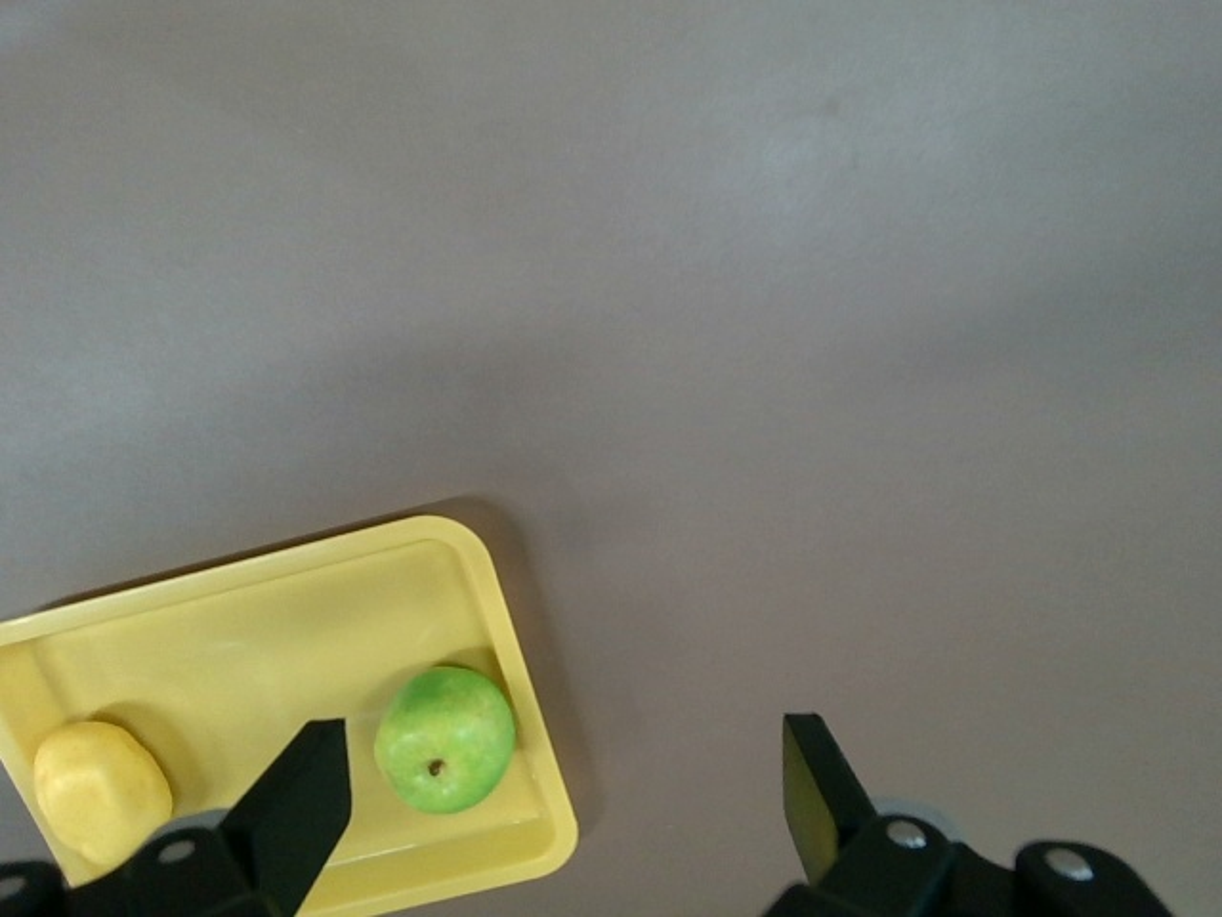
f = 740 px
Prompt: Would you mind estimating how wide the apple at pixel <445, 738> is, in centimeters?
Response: 7.9

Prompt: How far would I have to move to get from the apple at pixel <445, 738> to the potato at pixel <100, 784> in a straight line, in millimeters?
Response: 221

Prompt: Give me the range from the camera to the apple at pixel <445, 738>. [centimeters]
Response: 41.4

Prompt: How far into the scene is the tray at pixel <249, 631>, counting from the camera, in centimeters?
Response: 46.7

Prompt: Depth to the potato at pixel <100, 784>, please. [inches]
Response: 17.4

